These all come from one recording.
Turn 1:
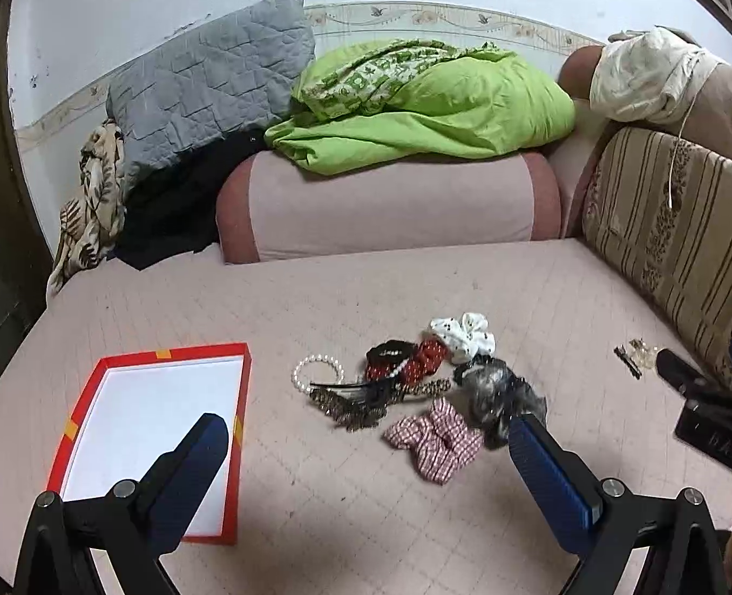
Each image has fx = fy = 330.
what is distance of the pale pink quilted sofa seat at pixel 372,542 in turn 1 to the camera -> about 22.8 centimetres
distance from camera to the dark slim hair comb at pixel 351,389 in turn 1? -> about 34.3 centimetres
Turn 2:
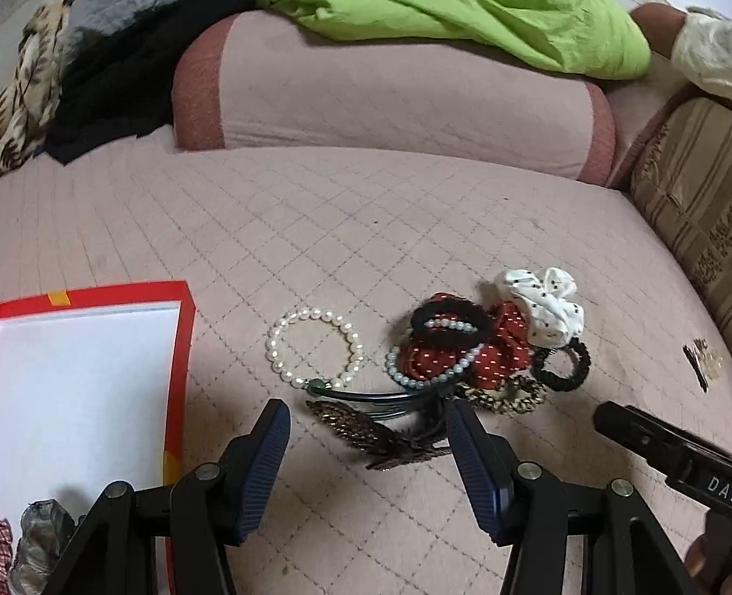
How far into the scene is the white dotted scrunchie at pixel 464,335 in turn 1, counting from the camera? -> about 39.0 centimetres
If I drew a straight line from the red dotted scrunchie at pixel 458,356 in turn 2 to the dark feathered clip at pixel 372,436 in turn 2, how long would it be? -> about 7.6 centimetres
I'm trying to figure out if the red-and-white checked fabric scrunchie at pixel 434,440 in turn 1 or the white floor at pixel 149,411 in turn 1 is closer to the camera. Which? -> the red-and-white checked fabric scrunchie
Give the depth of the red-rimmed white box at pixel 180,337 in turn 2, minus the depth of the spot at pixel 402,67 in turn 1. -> -37.9 centimetres
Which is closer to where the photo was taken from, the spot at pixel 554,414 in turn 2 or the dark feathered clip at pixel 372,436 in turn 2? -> the dark feathered clip at pixel 372,436 in turn 2
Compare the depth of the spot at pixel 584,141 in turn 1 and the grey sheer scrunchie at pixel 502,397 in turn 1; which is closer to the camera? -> the grey sheer scrunchie at pixel 502,397 in turn 1
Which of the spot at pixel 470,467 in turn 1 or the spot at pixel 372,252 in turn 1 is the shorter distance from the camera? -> the spot at pixel 470,467 in turn 1
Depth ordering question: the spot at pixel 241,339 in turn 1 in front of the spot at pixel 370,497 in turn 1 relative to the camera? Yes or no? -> no
